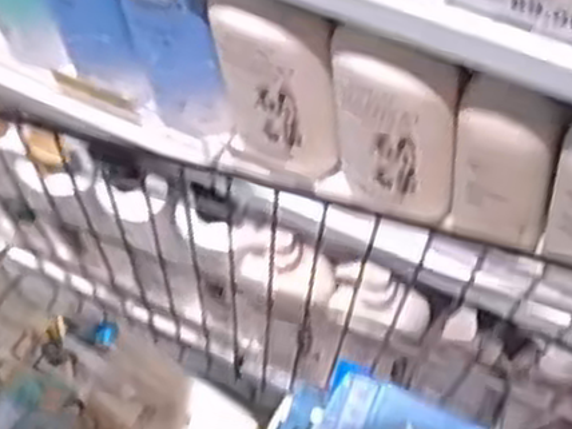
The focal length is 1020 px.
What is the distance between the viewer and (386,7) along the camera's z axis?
641mm

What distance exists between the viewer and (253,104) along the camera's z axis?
844mm

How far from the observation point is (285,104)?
817 millimetres

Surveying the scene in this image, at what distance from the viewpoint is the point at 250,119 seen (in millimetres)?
880

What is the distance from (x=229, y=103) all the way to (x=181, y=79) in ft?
0.162

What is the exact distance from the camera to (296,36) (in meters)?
0.759

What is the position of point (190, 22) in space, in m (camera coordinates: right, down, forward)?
(-0.076, -0.154, 0.815)

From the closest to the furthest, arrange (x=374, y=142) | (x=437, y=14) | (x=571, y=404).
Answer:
1. (x=437, y=14)
2. (x=374, y=142)
3. (x=571, y=404)

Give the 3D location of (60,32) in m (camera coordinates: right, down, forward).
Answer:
(-0.202, -0.164, 0.929)

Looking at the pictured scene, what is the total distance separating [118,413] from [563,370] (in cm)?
38.5

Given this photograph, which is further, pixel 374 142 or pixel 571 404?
pixel 571 404

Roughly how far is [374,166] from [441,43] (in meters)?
0.197

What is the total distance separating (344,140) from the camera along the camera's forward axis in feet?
2.679

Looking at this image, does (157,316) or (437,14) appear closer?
(437,14)

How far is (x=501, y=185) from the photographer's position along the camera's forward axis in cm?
75.9

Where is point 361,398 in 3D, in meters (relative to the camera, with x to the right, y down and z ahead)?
(0.052, 0.127, 0.701)

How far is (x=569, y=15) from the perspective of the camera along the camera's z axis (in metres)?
0.580

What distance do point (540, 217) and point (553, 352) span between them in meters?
0.180

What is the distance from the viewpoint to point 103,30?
0.883 meters

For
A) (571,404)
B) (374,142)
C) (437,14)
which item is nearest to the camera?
(437,14)

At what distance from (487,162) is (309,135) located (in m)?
0.158

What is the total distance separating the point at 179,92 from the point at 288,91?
0.155 metres
